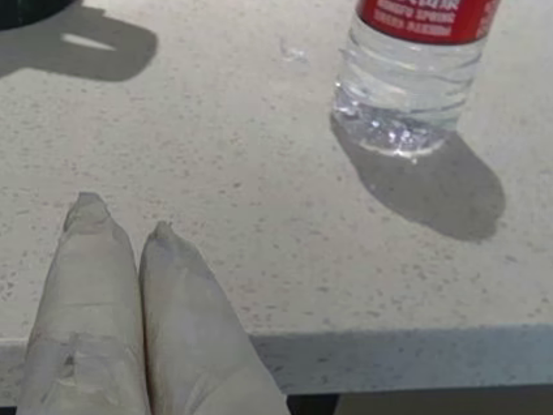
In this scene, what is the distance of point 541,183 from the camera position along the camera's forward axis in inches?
17.74

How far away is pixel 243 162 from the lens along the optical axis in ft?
1.395

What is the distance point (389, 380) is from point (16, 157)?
199 millimetres

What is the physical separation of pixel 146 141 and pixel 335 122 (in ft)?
0.330

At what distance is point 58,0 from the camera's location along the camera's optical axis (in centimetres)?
51.4

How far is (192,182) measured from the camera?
0.405 m

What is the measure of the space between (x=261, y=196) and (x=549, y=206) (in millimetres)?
134

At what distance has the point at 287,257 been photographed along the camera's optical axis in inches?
14.76

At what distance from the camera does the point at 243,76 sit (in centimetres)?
48.8

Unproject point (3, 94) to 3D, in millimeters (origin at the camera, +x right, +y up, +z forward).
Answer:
(-144, 62, 439)

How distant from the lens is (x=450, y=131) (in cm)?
45.8

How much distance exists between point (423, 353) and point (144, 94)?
20.0cm

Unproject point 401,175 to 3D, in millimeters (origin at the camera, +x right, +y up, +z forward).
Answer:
(56, 14, 437)

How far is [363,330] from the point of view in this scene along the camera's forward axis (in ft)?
1.151

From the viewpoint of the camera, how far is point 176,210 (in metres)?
0.387

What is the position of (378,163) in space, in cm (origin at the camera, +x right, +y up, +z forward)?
(4.7, 2.0, 44.3)
